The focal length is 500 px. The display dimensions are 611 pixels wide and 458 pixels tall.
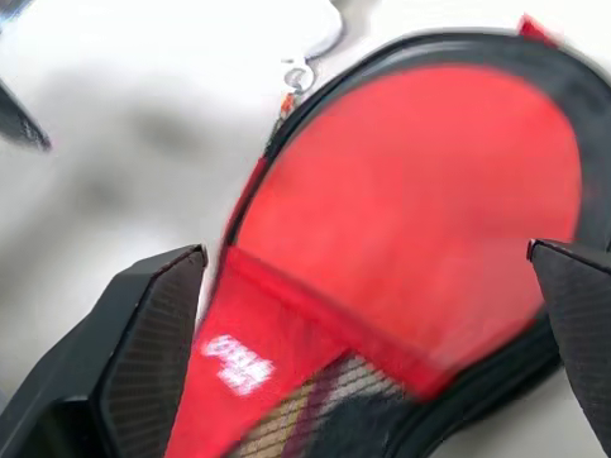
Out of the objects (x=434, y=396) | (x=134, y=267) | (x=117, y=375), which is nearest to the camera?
(x=117, y=375)

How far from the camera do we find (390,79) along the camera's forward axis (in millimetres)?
246

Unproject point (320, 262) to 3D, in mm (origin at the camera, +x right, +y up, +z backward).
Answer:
(7, -14, -214)

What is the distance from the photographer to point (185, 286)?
0.302 ft

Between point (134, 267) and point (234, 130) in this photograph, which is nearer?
point (134, 267)

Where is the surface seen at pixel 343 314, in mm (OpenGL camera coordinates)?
(15, -33, -197)

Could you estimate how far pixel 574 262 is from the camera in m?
0.09

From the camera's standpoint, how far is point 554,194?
0.18 metres

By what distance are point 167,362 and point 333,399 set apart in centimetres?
11.5

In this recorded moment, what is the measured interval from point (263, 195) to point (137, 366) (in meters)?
0.18

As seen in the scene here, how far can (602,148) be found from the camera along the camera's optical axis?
0.17 m

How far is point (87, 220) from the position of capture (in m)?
0.34

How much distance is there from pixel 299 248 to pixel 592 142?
0.404 feet

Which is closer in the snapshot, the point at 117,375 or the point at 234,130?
the point at 117,375

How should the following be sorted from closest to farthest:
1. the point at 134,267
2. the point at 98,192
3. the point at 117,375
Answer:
1. the point at 117,375
2. the point at 134,267
3. the point at 98,192

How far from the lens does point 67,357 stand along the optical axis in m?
0.06

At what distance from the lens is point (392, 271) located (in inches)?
7.75

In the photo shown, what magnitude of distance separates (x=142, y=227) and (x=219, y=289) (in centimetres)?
10.6

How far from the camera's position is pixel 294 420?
183 mm

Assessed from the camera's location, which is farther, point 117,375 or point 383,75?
point 383,75

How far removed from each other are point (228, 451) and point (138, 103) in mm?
281

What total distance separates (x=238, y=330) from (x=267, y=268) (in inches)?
1.16

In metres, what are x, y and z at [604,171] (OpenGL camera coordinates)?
(0.104, 0.020, -0.170)
